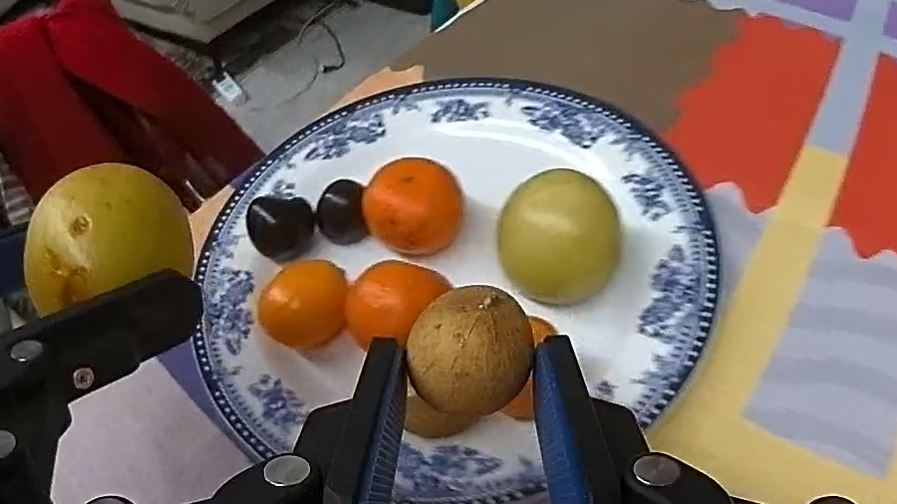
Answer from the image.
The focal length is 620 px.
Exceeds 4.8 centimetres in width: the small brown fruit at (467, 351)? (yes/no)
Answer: No
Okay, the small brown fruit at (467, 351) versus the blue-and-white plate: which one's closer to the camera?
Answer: The small brown fruit
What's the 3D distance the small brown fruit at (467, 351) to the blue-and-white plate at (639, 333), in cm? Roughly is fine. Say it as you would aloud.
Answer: Twelve centimetres
